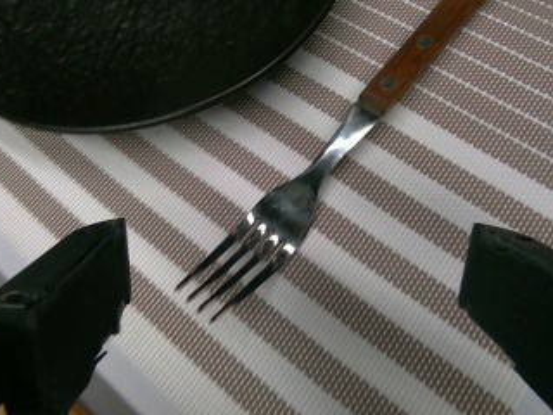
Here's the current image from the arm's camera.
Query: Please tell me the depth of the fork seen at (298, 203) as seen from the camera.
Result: 15.3 centimeters, roughly.
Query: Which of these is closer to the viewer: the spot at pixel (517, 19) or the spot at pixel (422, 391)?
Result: The spot at pixel (422, 391) is closer to the camera.
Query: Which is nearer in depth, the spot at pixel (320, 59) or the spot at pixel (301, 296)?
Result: Closer: the spot at pixel (301, 296)
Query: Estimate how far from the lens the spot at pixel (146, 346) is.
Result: 14.0 centimeters, roughly.
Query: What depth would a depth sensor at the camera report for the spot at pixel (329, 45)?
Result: About 17.9 centimeters.
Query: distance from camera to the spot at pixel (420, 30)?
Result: Close to 16.6 centimeters.
